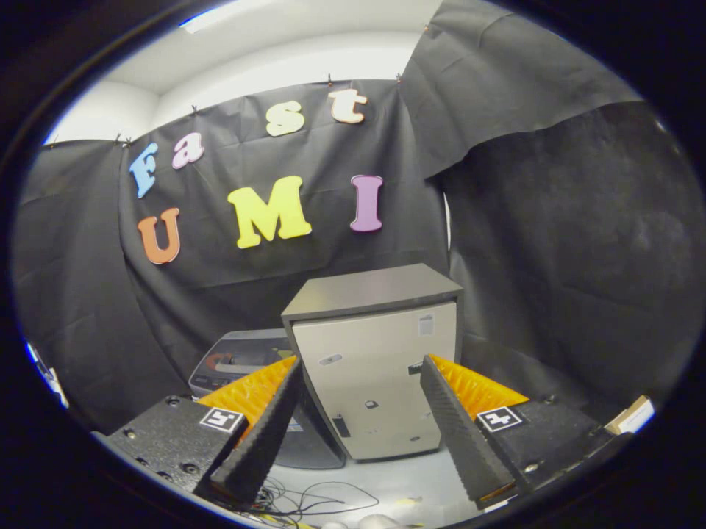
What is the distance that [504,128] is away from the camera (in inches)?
17.36

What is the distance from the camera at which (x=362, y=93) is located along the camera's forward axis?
3.196ft

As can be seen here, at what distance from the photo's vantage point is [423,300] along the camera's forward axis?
459 millimetres

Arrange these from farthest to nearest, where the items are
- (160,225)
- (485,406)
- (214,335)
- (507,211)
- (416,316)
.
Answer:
1. (214,335)
2. (160,225)
3. (507,211)
4. (416,316)
5. (485,406)

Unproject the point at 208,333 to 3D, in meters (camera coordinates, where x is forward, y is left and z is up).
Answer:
(1.137, 0.824, -0.438)

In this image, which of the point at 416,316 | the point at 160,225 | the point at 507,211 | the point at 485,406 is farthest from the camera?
the point at 160,225

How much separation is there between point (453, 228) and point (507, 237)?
0.346m

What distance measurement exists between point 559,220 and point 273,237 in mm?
1069

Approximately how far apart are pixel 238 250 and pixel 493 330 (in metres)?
1.187

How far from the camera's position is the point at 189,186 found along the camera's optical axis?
0.932 meters

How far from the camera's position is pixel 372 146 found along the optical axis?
1042 millimetres

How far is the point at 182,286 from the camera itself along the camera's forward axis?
1061mm

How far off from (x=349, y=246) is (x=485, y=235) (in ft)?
1.998

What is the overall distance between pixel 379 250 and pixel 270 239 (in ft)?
1.699

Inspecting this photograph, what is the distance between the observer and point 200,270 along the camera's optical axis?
105.9cm

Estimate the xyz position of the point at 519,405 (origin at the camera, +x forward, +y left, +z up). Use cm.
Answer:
(6.3, -6.7, -6.6)

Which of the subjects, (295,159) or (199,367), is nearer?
(199,367)

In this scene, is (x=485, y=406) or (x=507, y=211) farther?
(x=507, y=211)

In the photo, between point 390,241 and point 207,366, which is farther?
point 390,241

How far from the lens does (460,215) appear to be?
91.9 centimetres

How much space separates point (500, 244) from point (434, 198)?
1.367ft

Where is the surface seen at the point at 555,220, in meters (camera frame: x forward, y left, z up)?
(0.451, -0.519, 0.141)

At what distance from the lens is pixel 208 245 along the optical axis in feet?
3.361
